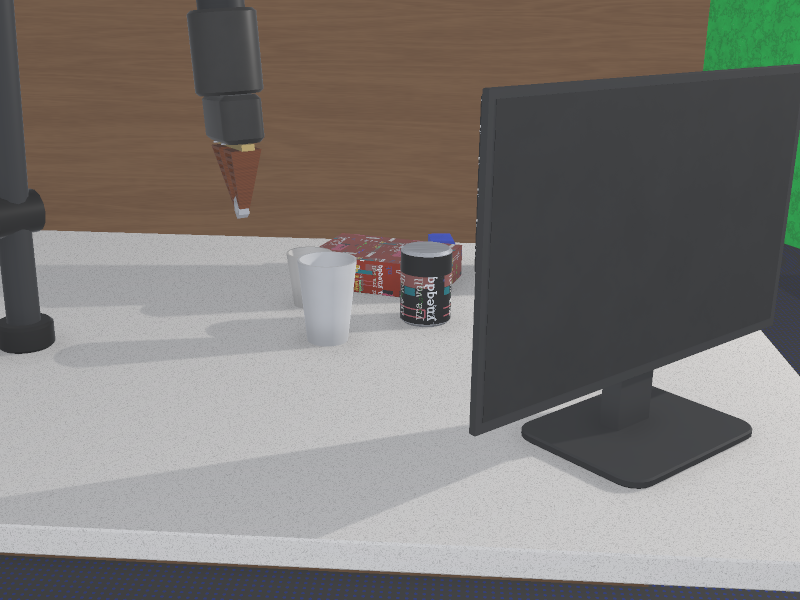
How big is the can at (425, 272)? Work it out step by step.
True size ≈ 12.2 cm
Opposite edges: (424, 326), (427, 241)
Size in the image = √((427 − 424)² + (326 − 241)²) = 85 px
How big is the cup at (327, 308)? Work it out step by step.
True size ≈ 13.2 cm
Opposite edges: (327, 251), (327, 345)
Size in the image = 345 − 251 = 94 px
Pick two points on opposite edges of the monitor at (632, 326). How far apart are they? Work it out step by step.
True size ≈ 39.7 cm
Opposite edges: (626, 486), (642, 76)
Size in the image = √((642 − 626)² + (486 − 76)²) = 410 px
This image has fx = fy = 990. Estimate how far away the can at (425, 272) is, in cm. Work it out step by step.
Distance from the camera = focal length × true size / size in the image = 990 × 12.2 / 85 = 142.1 cm
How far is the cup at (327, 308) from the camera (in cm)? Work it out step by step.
Distance from the camera = focal length × true size / size in the image = 990 × 13.2 / 94 = 139.0 cm
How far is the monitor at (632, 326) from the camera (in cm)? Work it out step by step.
Distance from the camera = focal length × true size / size in the image = 990 × 39.7 / 410 = 95.9 cm
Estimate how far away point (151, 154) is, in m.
1.991
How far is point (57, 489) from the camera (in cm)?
95.4
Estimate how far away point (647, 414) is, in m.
1.103
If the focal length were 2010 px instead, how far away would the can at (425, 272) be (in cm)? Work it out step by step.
Distance from the camera = focal length × true size / size in the image = 2010 × 12.2 / 85 = 288.5 cm
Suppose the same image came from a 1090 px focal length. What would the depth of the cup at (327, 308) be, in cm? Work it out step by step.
Distance from the camera = focal length × true size / size in the image = 1090 × 13.2 / 94 = 153.1 cm
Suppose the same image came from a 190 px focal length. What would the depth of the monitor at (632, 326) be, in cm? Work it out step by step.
Distance from the camera = focal length × true size / size in the image = 190 × 39.7 / 410 = 18.4 cm
